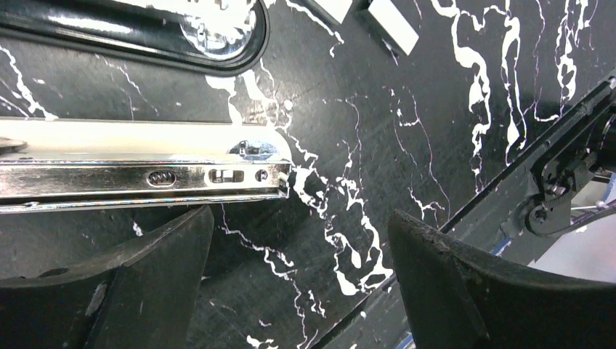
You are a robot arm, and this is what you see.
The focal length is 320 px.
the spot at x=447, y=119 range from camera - 20.9cm
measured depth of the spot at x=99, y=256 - 9.0cm
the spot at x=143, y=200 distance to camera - 11.3cm
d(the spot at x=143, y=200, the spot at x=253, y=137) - 5.6cm
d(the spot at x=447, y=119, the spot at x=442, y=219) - 7.5cm
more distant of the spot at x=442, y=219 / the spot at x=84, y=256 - the spot at x=442, y=219
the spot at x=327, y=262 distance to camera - 19.4cm
